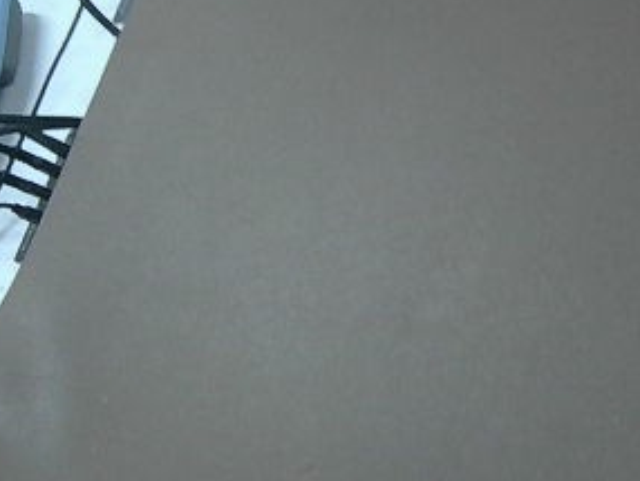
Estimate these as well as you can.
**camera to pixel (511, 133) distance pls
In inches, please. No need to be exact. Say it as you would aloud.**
Seventeen inches

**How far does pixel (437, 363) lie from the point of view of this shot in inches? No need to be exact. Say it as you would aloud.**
Sixteen inches

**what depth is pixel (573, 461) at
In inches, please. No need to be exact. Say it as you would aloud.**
Fourteen inches

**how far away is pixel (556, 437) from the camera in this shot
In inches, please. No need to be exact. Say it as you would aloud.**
Fifteen inches

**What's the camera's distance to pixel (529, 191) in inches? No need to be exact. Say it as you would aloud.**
Sixteen inches

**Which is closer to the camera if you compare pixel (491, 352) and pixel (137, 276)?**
Pixel (491, 352)

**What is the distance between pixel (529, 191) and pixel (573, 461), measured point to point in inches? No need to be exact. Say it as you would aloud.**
Four inches

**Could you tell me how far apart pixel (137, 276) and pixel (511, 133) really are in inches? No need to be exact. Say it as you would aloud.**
Seven inches

